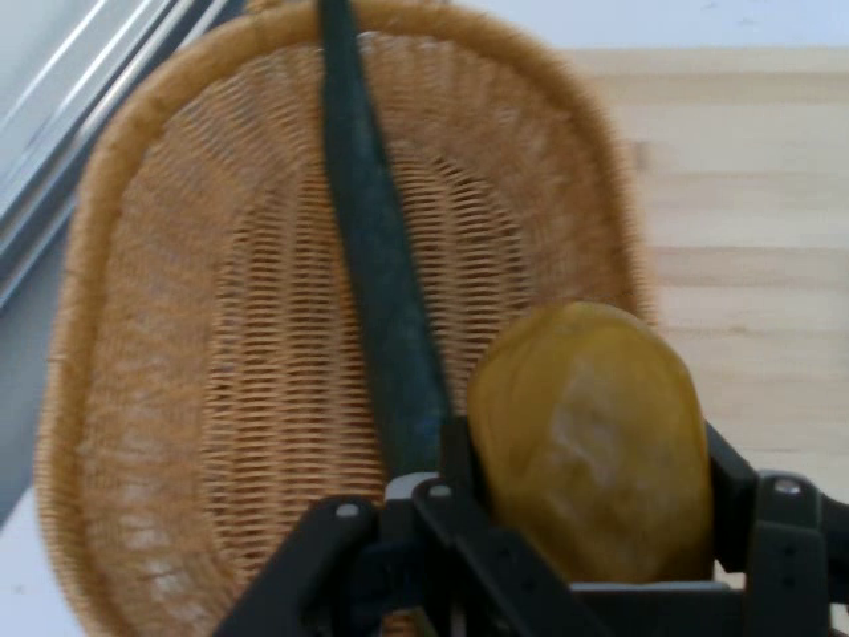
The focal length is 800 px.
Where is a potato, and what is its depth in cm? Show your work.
Location: (590, 438)
Edges: (478, 453), (705, 435)
Size in the image = √((705 − 478)² + (453 − 435)²) = 228 px
True size ≈ 4.3 cm
Distance = focal length × true size / size in the image = 800 × 4.3 / 228 = 15.1 cm
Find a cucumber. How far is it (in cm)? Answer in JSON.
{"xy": [378, 266], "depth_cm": 37.5}
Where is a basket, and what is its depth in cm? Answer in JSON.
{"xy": [173, 397], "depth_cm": 38.8}
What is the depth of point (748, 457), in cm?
39.3
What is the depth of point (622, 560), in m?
0.140
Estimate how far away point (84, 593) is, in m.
0.315
